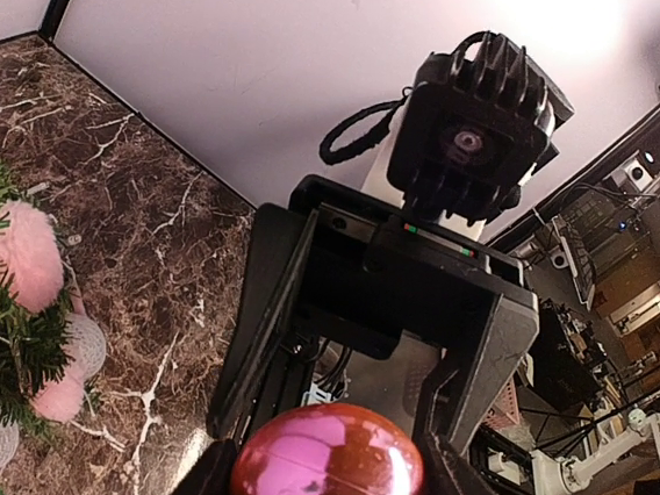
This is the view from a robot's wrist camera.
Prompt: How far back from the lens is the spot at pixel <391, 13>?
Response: 55.8 centimeters.

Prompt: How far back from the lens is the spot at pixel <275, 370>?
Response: 53.9 centimeters.

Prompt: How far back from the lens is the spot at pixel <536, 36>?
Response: 53.0 centimeters.

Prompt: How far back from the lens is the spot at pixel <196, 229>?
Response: 59.6 centimeters.

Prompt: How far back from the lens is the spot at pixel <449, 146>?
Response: 10.6 centimeters.

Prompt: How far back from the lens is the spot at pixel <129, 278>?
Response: 46.2 centimeters.

